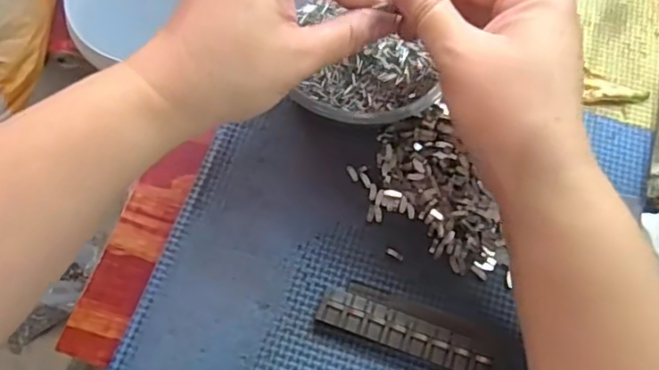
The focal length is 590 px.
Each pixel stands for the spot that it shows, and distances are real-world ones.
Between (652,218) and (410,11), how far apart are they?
18.5 cm

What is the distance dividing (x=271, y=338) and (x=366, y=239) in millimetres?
75

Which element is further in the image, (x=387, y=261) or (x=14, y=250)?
(x=387, y=261)

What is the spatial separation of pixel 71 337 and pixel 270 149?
5.95 inches

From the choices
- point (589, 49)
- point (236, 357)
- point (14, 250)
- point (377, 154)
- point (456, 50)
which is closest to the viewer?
point (14, 250)

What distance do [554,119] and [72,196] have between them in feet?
0.646

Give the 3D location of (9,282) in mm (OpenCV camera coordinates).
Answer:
(-130, 39, 239)

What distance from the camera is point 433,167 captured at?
34.5cm

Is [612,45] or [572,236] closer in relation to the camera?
[572,236]

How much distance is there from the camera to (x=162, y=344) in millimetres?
309

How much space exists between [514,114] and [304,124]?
0.146 metres

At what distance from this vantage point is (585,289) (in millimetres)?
245

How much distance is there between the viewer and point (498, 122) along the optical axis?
0.248 metres

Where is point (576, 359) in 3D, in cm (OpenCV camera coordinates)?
(10.3, 7.3, 25.2)

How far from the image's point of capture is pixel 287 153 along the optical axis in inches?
13.93

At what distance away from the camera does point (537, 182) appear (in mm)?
246

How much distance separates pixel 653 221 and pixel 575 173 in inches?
5.07

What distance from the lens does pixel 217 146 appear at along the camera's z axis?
1.158 ft

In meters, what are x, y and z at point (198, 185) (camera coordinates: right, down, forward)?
(-0.076, 0.000, 0.343)

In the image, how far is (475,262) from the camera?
1.090 ft

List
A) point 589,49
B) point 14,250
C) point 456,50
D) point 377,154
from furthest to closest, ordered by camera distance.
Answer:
point 589,49 > point 377,154 > point 456,50 > point 14,250

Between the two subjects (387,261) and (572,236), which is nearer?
(572,236)

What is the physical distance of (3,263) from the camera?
231mm
